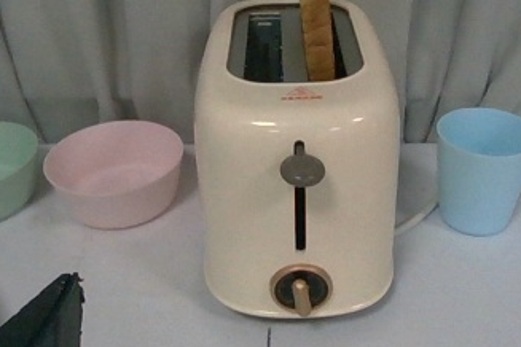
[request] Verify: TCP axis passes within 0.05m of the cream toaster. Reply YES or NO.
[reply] NO
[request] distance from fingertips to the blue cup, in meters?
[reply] 0.391
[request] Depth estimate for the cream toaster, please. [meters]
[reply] 0.356
